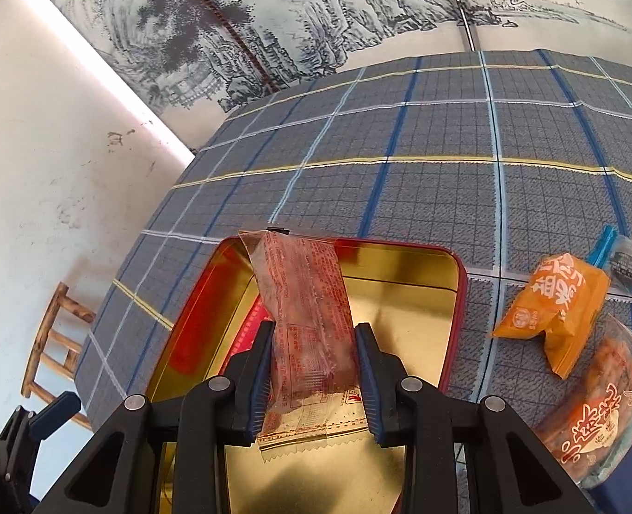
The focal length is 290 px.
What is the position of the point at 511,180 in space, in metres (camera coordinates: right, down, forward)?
(0.151, -0.059, 0.178)

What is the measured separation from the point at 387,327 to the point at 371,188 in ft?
0.415

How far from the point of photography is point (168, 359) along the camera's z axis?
7.01 inches

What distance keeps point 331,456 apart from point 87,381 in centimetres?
41.6

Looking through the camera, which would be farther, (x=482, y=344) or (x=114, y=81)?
(x=114, y=81)

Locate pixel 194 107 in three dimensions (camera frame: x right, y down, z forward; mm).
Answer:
(-389, -477, 762)

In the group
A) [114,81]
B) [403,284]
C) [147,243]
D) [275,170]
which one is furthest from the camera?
[114,81]

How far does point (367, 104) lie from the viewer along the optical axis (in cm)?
33.5

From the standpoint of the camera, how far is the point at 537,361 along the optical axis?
11.2cm

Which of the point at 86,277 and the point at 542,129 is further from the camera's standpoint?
the point at 86,277

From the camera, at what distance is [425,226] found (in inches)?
7.71

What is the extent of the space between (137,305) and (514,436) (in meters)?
0.411

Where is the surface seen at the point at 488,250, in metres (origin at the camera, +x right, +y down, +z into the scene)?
(0.113, -0.004, 0.162)

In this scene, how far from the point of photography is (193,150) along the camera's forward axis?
96.2cm

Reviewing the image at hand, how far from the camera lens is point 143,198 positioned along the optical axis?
92.0 centimetres

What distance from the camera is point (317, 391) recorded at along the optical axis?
89 millimetres

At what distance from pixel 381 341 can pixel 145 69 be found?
38.57 inches

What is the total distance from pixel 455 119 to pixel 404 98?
9.0 cm

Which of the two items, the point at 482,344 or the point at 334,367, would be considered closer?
the point at 334,367

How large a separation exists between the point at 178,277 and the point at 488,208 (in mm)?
325

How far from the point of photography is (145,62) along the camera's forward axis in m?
0.608

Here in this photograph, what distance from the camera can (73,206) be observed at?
0.694 m

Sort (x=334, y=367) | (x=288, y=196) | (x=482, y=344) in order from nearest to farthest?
1. (x=334, y=367)
2. (x=482, y=344)
3. (x=288, y=196)
